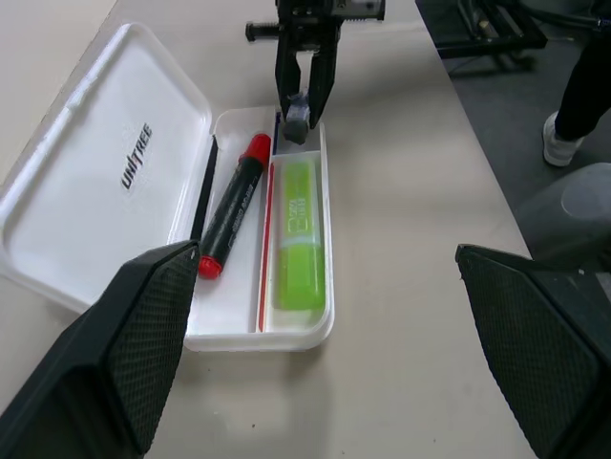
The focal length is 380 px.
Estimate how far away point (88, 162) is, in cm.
18.6
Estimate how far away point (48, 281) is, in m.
0.152
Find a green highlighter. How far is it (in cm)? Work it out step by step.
Pixel: (302, 257)
Endpoints: (280, 234), (320, 234)
Apparent size = 320 - 280 = 40 px
Real size ≈ 2.3 cm
Distance from the camera = focal length * real size / apparent size = 380 * 2.3 / 40 = 21.8 cm
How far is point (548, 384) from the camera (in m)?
0.065
